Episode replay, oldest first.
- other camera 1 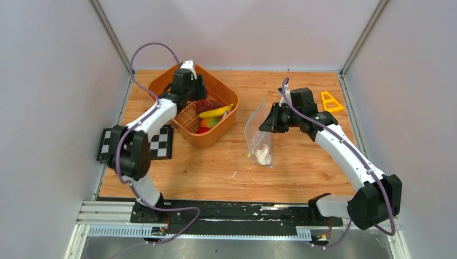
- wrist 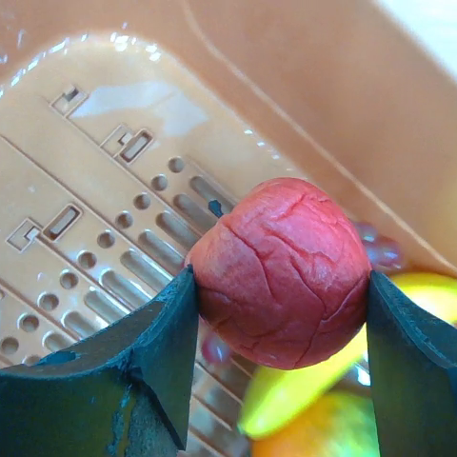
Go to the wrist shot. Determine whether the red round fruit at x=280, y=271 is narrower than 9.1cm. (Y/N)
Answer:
Y
